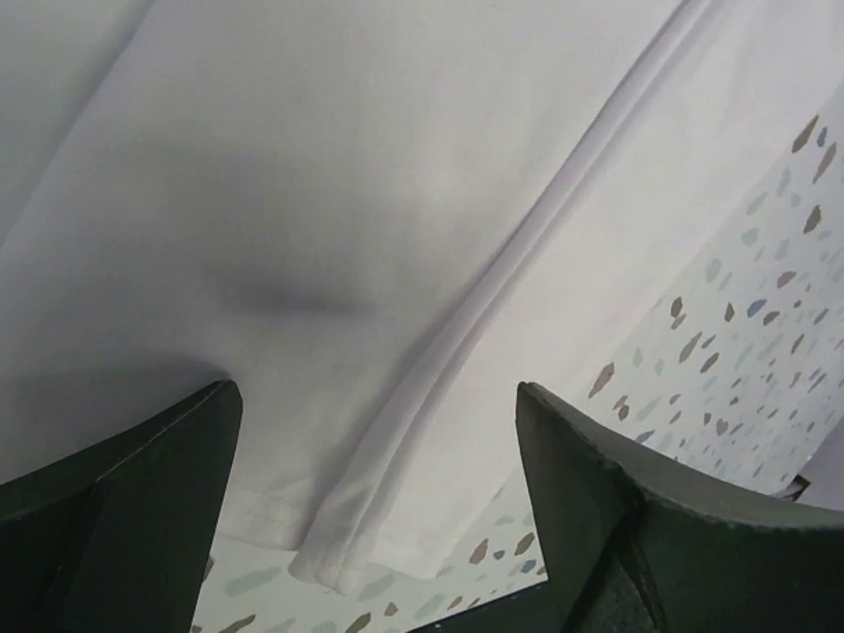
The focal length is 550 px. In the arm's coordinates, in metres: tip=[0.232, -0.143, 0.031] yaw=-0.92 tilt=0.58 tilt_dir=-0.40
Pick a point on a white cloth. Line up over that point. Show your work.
White cloth: pixel (295, 200)
Going straight down, the gripper lands at: (339, 345)
Gap right in the image ≈ -0.009 m
Gap up in the image ≈ 0.049 m
Image right, in the arm's axes = (cos(yaw), sin(yaw)) = (cos(-0.92), sin(-0.92)) = (0.606, -0.796)
Image up, in the arm's axes = (-sin(yaw), cos(yaw)) = (0.796, 0.606)
Move = gap right × image right + gap up × image up = -0.009 × (0.606, -0.796) + 0.049 × (0.796, 0.606) = (0.034, 0.037) m
New position = tip + move = (0.232, -0.143) + (0.034, 0.037) = (0.266, -0.106) m
Distance to move = √(0.034² + 0.037²) = 0.050 m
Lined up before the move (within 0.02 m)? 0.050 ≥ 0.02, so no
